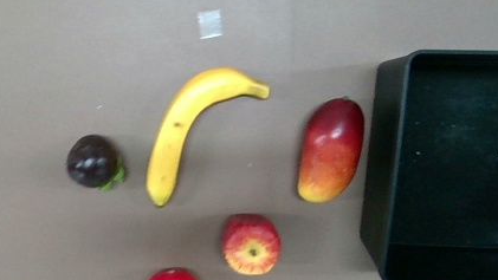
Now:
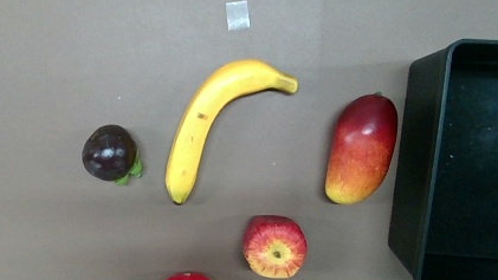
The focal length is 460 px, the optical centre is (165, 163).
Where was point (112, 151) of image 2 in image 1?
[95, 161]
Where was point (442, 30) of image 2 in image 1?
[408, 32]
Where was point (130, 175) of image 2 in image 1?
[113, 181]
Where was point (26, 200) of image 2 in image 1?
[15, 206]
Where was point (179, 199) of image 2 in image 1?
[160, 202]
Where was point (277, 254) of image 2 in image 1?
[253, 252]
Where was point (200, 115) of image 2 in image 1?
[176, 123]
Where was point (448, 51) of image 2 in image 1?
[407, 61]
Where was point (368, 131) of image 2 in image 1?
[336, 135]
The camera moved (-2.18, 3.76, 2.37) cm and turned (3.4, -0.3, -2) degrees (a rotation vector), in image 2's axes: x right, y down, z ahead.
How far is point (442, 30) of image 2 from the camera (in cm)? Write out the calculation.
Same point in image 1: (408, 32)
Lens distortion: small
Without the rotation = (408, 32) rotated by (-3.4, 0.3, 2) degrees = (411, 69)
Shift in y = 69 − 30 = 39 px
Pixels from centre = 69 − 163 = -94 px
Depth = (focal length × move down − pixels from centre × move ahead) / shift = (460 × 3.76 − (-94) × 2.37) / 39 = (1729.6 − (-222.78)) / 39 = 1952.38 / 39 = 50.1 cm
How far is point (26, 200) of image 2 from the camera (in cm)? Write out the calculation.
Same point in image 1: (15, 206)
Lens distortion: small
Without the rotation = (15, 206) rotated by (-3.4, 0.3, 2) degrees = (15, 228)
Shift in y = 228 − 200 = 28 px
Pixels from centre = 228 − 163 = 65 px
Depth = (focal length × move down − pixels from centre × move ahead) / shift = (460 × 3.76 − 65 × 2.37) / 28 = (1729.6 − 154.05) / 28 = 1575.55 / 28 = 56.3 cm
